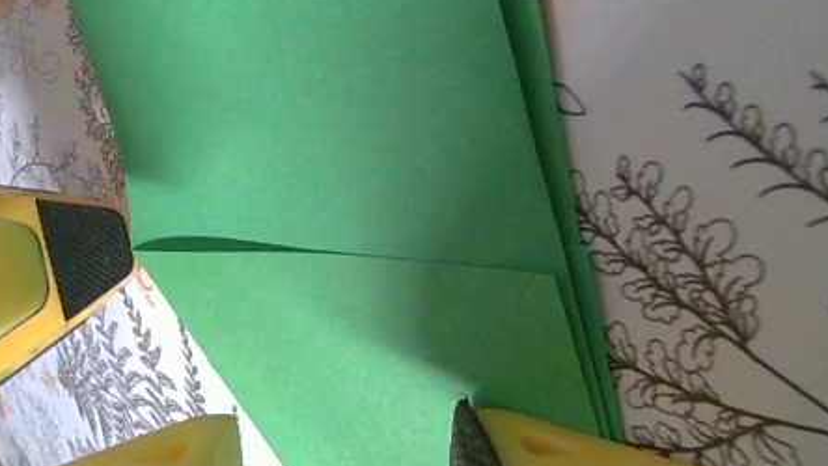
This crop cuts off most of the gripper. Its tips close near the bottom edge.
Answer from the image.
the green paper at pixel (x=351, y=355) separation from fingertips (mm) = 20
